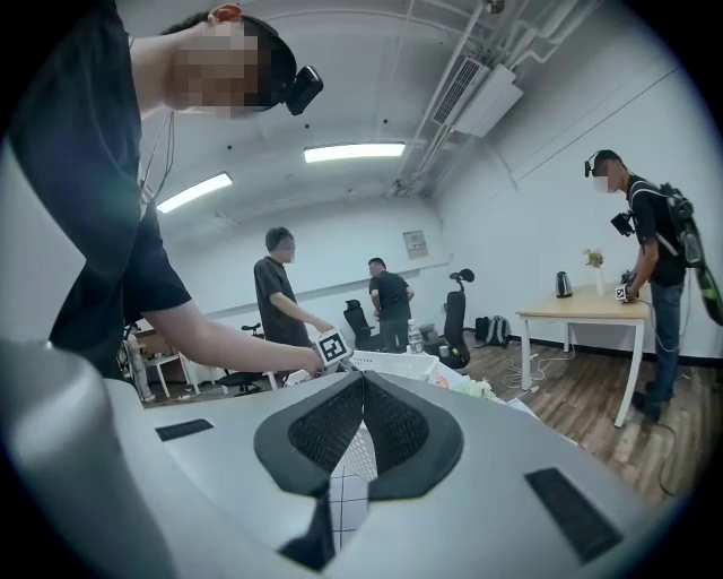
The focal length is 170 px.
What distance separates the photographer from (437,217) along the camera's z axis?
3325 millimetres

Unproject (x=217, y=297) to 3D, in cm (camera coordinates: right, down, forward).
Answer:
(-274.1, 17.8, 266.7)

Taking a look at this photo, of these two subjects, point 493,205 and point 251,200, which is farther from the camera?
point 251,200

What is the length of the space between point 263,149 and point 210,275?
8.034 ft

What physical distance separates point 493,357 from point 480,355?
193mm

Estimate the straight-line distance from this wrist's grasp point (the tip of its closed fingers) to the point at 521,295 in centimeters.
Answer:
278.2

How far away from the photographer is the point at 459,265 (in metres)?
3.018

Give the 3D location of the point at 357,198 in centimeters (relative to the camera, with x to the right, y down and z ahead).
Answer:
(-10.0, -178.0, 315.3)

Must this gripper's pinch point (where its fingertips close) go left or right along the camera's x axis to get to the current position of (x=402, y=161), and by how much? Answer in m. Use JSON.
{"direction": "right", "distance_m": 0.621}

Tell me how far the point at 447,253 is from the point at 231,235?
4.337 m

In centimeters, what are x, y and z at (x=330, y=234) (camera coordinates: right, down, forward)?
(-58.9, -98.8, 303.0)

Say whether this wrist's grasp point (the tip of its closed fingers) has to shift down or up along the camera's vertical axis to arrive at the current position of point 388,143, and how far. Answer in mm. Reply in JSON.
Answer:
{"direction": "up", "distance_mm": 1788}

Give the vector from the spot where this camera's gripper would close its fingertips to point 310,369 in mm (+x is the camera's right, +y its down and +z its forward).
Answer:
(-119, 141, 274)

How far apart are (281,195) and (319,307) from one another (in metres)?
2.074

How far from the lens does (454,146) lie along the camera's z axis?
2087 mm

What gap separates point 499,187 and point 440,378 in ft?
8.611

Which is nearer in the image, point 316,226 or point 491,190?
point 491,190

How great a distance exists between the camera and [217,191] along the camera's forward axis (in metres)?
2.061

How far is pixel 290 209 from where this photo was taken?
9.645ft

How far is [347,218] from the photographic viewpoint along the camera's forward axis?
309.5 centimetres

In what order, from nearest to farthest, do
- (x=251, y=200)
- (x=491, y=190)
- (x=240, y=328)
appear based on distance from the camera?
(x=491, y=190), (x=251, y=200), (x=240, y=328)

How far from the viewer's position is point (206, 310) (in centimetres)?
262.2

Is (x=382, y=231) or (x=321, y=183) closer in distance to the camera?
(x=321, y=183)

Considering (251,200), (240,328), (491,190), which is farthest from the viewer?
(240,328)

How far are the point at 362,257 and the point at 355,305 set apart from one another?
36.09 inches

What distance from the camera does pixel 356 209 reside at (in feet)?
10.283

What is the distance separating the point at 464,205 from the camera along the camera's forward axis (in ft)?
8.262
